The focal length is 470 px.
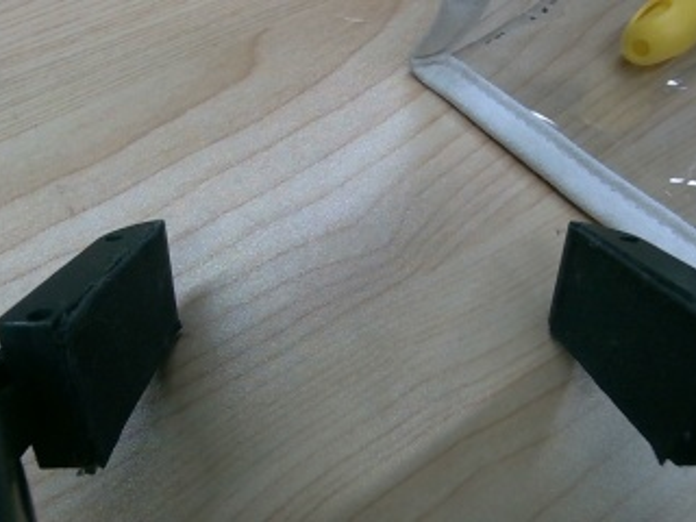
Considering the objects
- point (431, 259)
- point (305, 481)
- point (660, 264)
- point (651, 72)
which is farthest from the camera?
point (651, 72)

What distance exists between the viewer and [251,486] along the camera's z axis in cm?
8.9

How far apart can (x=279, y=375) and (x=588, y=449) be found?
0.063 metres

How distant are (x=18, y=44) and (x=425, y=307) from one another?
13.6cm

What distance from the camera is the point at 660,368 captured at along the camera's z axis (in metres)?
0.064

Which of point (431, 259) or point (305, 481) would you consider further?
point (431, 259)

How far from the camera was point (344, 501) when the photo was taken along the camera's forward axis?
88mm

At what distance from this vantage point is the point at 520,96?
0.420 ft

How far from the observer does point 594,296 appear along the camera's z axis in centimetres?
7.8

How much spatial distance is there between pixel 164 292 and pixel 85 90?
7.5 centimetres

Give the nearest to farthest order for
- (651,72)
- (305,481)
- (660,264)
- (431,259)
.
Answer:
1. (660,264)
2. (305,481)
3. (431,259)
4. (651,72)

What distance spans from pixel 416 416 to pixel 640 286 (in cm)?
4.8

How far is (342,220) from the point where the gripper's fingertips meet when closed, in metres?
0.014

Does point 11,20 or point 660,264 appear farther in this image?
point 11,20

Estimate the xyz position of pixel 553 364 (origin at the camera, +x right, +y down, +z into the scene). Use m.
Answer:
(0.043, 0.022, 0.101)

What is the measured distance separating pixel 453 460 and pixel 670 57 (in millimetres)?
119

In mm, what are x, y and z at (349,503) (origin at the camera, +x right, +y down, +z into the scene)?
(0, 45, 88)

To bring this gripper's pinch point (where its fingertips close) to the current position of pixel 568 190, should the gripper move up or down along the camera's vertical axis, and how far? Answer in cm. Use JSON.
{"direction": "up", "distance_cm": 1.9}

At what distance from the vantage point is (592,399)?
0.098 metres

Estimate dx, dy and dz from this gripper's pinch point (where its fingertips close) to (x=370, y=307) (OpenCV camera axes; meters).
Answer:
(-0.001, 0.008, -0.007)

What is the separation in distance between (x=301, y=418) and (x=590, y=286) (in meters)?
0.058

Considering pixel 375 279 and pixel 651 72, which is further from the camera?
pixel 651 72

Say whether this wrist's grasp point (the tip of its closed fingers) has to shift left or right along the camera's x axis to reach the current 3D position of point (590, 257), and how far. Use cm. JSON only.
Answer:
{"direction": "right", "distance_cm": 3.4}

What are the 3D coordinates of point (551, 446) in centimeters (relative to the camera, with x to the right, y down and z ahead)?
(4.0, 3.7, 9.4)

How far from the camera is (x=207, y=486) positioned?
0.088 m

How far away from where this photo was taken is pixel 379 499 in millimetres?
89

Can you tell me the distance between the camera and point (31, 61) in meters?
0.129
